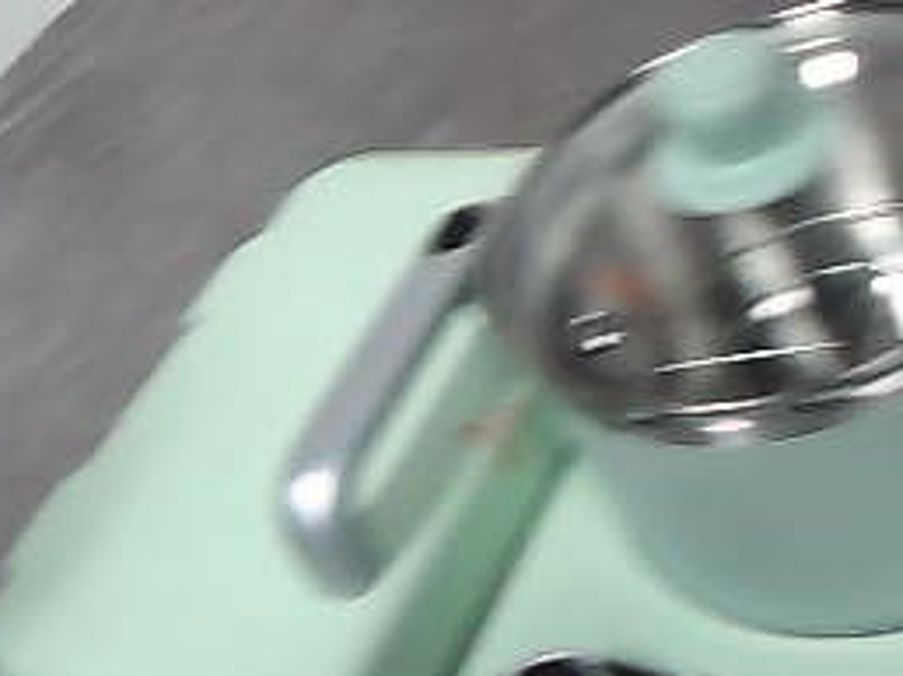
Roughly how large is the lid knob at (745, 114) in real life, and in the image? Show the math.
True span ~ 4.3 cm
Endpoints: (739, 31), (753, 206)
Apparent span = sqrt((753 - 739)**2 + (206 - 31)**2) = 176 px
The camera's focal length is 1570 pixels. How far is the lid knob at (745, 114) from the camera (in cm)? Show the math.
Depth = focal length * true span / apparent span = 1570 * 4.3 / 176 = 38.4 cm
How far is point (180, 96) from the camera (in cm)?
94.3
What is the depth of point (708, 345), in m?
0.41
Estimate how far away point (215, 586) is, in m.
0.49
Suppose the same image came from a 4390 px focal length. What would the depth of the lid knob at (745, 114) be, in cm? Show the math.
Depth = focal length * true span / apparent span = 4390 * 4.3 / 176 = 107.3 cm
